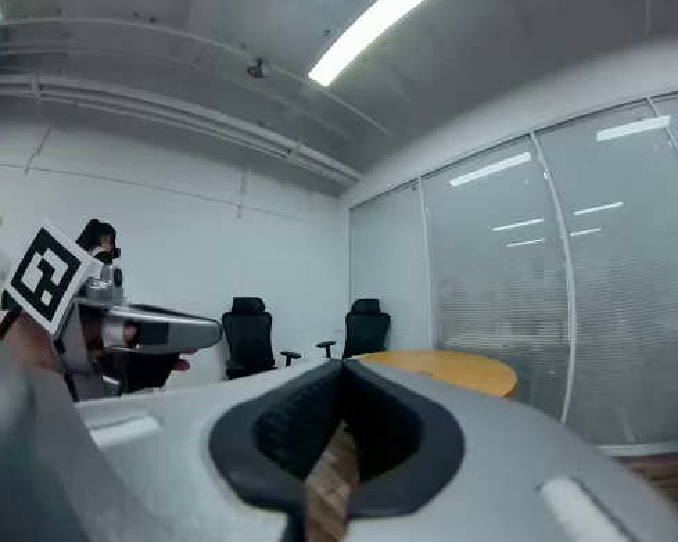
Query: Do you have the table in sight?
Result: yes
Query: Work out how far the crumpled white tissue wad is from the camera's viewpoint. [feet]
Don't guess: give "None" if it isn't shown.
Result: None
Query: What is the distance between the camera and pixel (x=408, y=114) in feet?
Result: I'd estimate 6.8 feet.
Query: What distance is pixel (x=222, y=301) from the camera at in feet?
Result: Depth: 6.7 feet.
